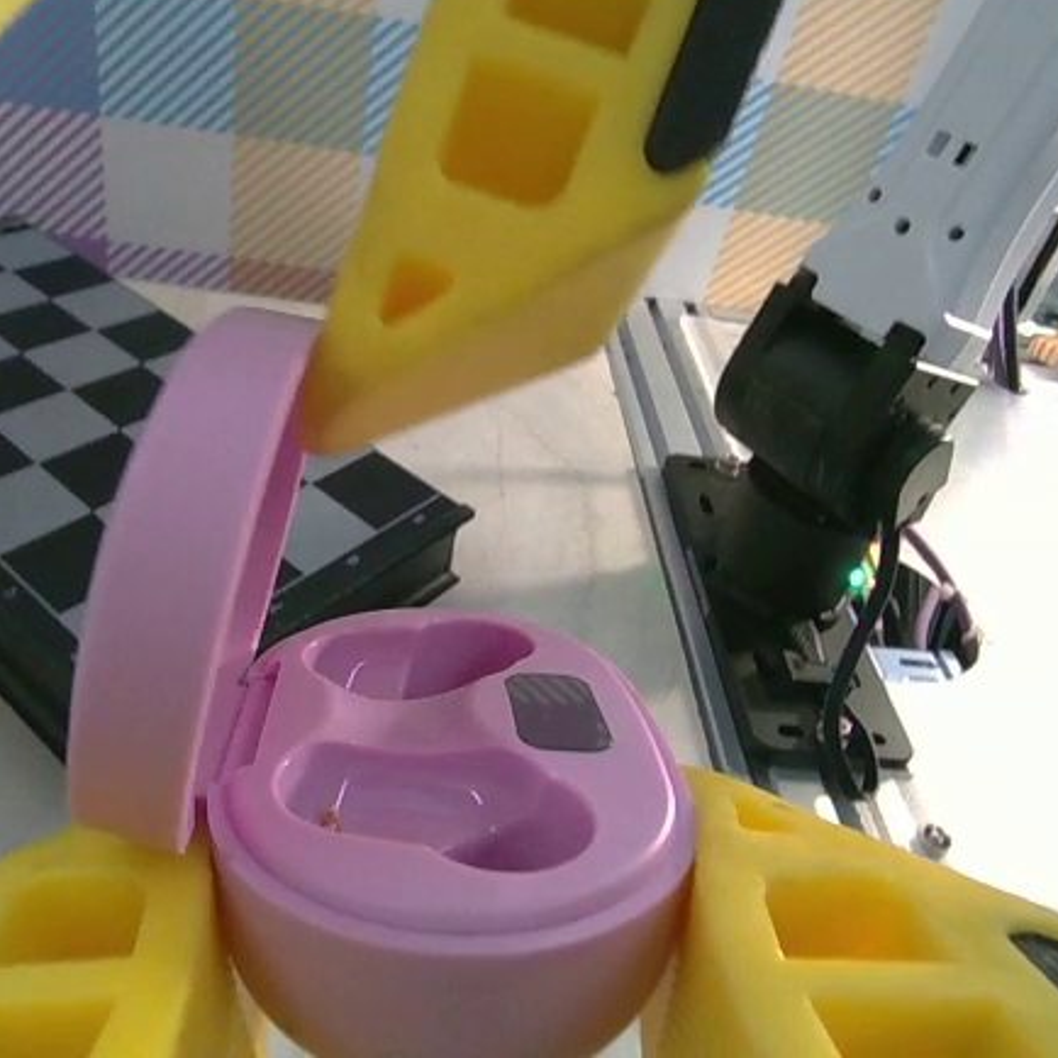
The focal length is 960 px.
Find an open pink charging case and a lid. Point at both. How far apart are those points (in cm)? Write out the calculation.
Open pink charging case: pixel (461, 827), depth ≈ 7.3 cm
Lid: pixel (181, 596), depth ≈ 6.3 cm
Offset in the image plane ≈ 2.7 cm
Depth offset = 7.3 - 6.3 = 1.0 cm
Straight-line distance = √(offset in the image plane² + depth offset²) = √(2.7² + 1.0²) = 2.9 cm
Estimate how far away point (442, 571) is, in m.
0.42
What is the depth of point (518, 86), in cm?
7.5
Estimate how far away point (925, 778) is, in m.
0.39
